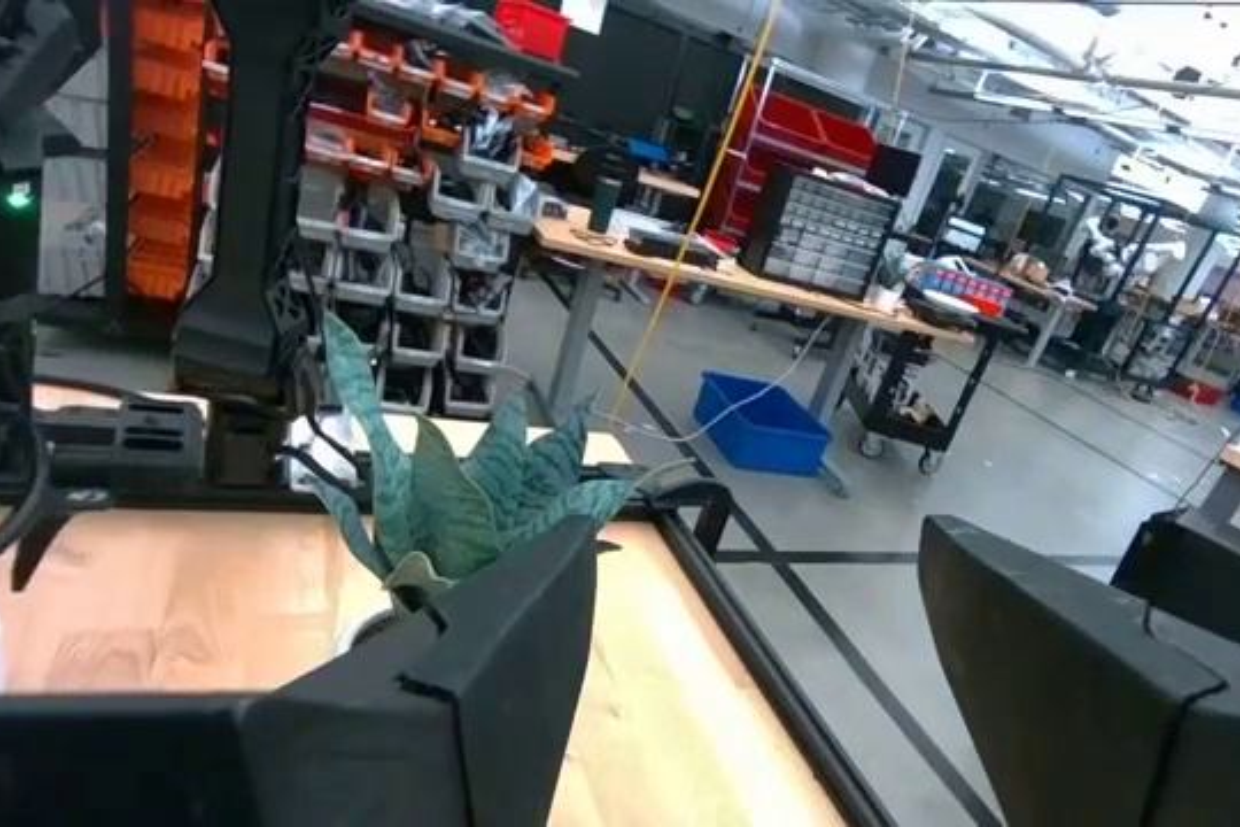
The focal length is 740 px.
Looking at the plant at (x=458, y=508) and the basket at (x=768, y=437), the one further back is the basket.
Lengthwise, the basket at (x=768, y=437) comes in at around 0.56 meters.
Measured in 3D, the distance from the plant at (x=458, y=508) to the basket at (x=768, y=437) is 2.56 meters.
